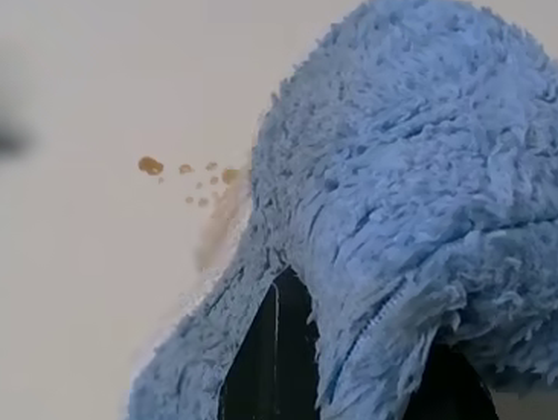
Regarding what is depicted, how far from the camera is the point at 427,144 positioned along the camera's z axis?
0.298 feet

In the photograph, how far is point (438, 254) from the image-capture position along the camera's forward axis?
3.09 inches

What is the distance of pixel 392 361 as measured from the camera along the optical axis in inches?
3.06

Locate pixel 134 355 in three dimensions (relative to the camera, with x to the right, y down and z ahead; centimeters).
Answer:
(-6.0, 6.1, 25.0)

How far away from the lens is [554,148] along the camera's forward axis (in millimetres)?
89

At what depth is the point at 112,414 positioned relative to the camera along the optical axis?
0.238 metres

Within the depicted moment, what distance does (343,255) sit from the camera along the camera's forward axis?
8.6 centimetres

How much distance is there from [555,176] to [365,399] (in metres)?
0.043

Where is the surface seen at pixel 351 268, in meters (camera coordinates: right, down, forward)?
(0.010, 0.008, 0.083)

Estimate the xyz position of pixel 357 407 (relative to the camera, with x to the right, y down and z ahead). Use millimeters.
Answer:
(10, 26, 77)

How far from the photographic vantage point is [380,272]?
79 millimetres

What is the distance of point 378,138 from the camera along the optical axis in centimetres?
9.6

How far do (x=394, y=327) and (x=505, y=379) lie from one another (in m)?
0.029

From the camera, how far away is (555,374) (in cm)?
9.1

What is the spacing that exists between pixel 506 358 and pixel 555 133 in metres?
0.035
